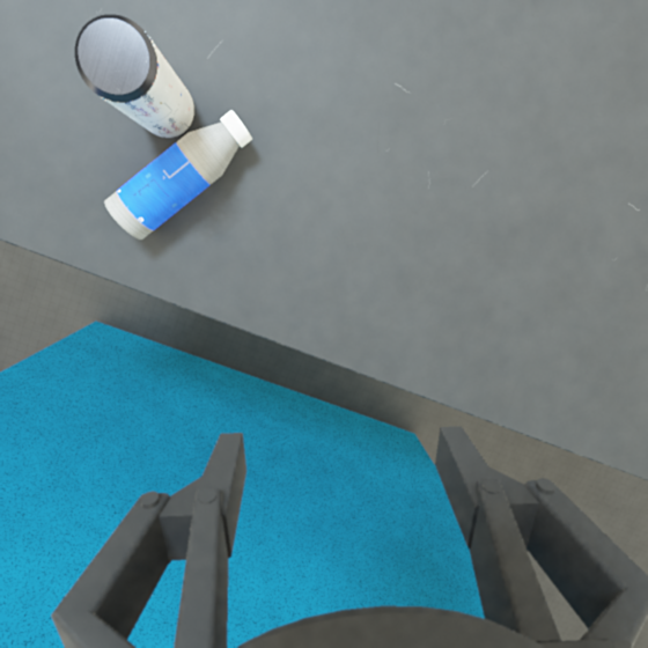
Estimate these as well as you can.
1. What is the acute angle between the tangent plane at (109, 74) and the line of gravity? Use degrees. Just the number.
90
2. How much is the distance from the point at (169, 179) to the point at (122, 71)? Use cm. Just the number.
11
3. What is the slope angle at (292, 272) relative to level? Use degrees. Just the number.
0
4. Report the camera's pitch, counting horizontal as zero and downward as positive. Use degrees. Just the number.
75
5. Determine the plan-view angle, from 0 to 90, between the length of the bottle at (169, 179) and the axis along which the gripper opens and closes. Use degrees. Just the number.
36
